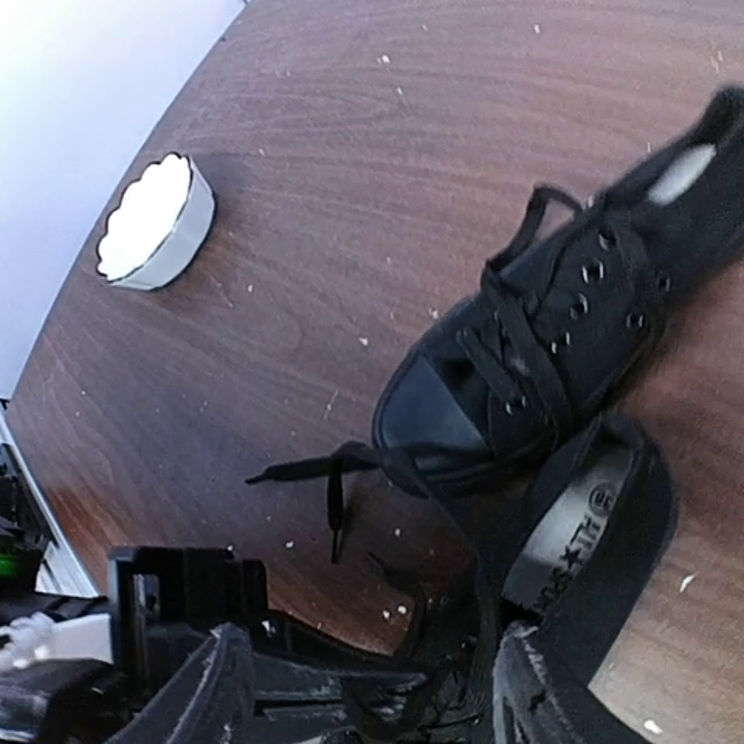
If someone looks at a mirrored copy of this photo, which side, right or left, should they search for the white bowl @ (160, 223)? -> Right
In the horizontal range covered by the shoe @ (529, 355) and the insole @ (690, 163), is the insole @ (690, 163) at the right or left end? -> Right
In the camera view, does sliding the shoe @ (529, 355) toward the insole @ (690, 163) mean moving it right or left? -> Right
To drag the white bowl @ (160, 223) toward the centre of the photo, which way should it be pulled, left or right? -> Right
